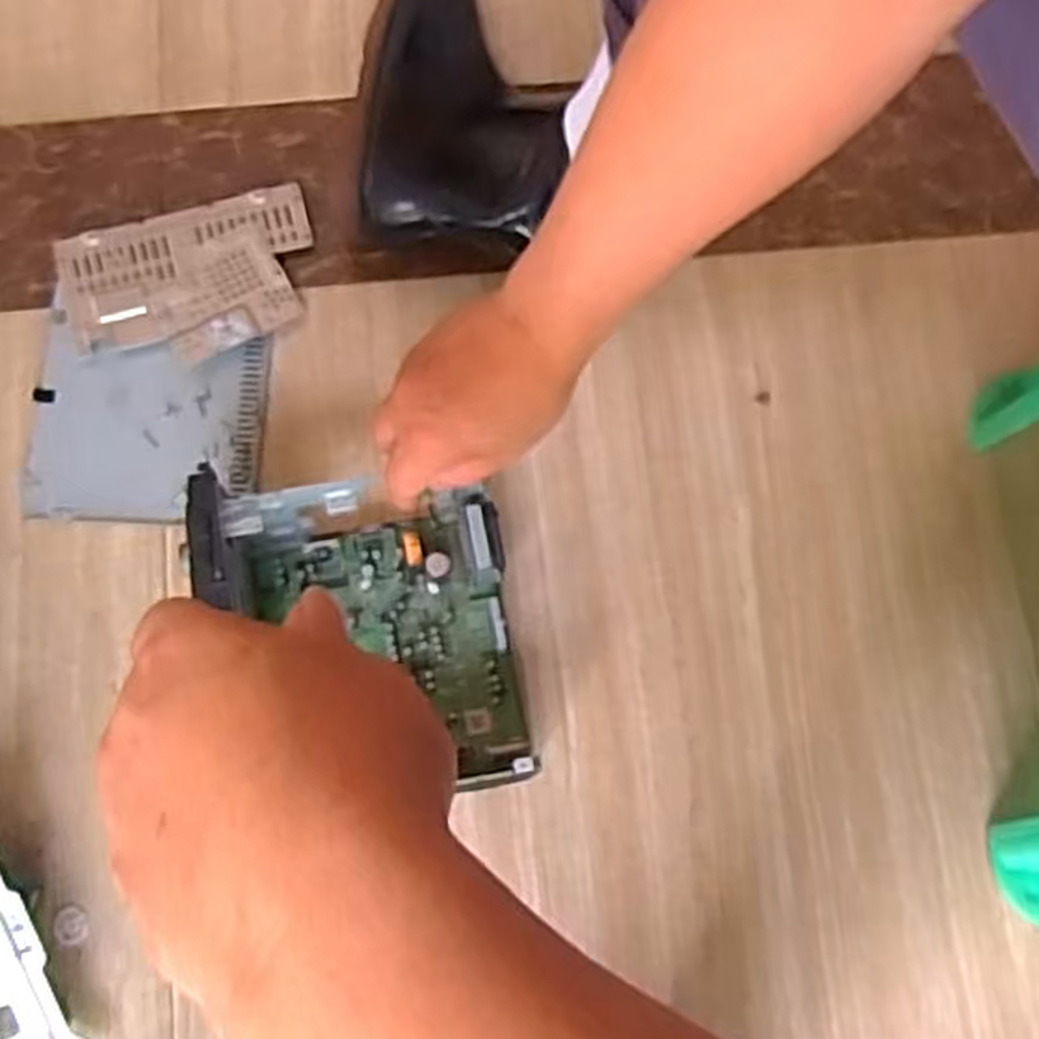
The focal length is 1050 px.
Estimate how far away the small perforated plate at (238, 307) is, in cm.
72.9
